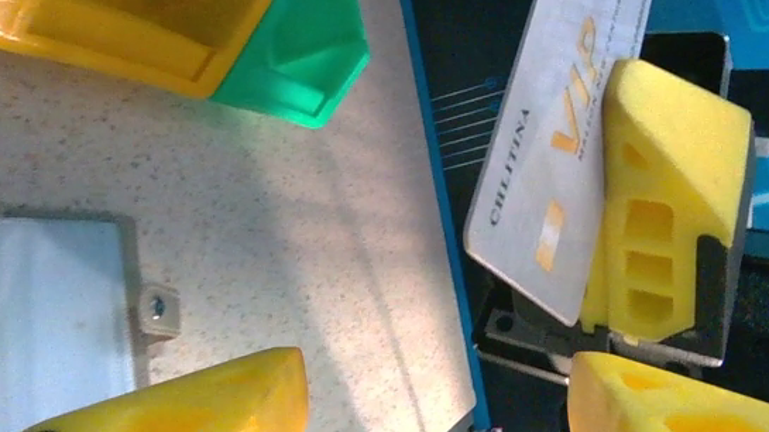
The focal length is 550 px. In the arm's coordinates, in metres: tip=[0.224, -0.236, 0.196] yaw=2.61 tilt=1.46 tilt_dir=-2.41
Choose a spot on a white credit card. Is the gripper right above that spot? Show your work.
White credit card: pixel (534, 219)
Going straight down, the gripper lands: left of the picture
Offset right in the picture ≈ -0.011 m, ignoring height (the point only appears right of the landing spot because of the viewpoint)
Offset up in the picture ≈ 0.020 m
Picture right, in the arm's axes = (cos(yaw), sin(yaw)) = (cos(2.61), sin(2.61)) = (-0.862, 0.507)
Picture up, in the arm's axes = (-sin(yaw), cos(yaw)) = (-0.507, -0.862)
Move = offset right × picture right + offset up × picture up = -0.011 × (-0.862, 0.507) + 0.020 × (-0.507, -0.862) = (-0.001, -0.023) m
Goal = tip + move = (0.224, -0.236) + (-0.001, -0.023) = (0.223, -0.259) m
Distance to move = √((-0.001)² + (-0.023)²) = 0.023 m
Lined up (within 0.02 m)? 0.023 ≥ 0.02, so no
